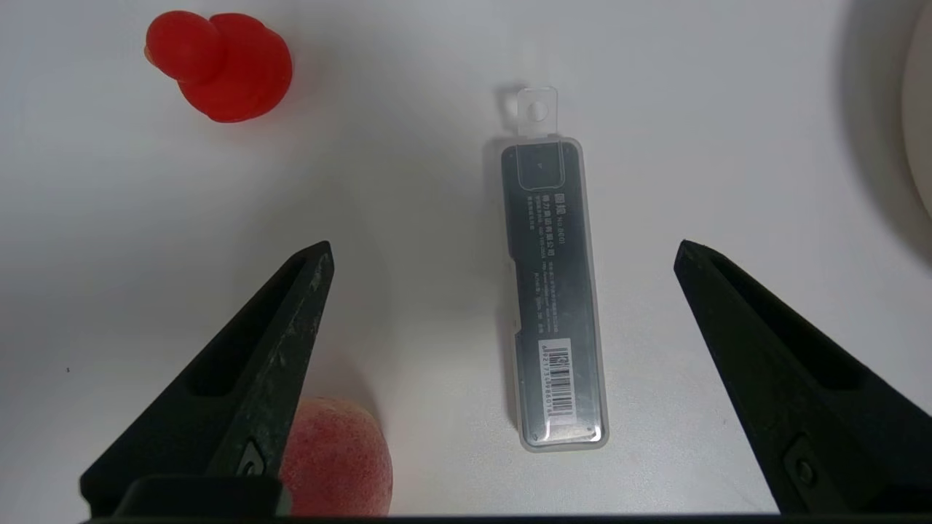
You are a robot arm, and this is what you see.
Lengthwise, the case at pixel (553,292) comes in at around 159 millimetres.
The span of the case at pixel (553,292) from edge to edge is 33 millimetres.
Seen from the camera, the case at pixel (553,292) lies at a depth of 196 millimetres.
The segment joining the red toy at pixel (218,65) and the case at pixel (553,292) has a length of 166 millimetres.
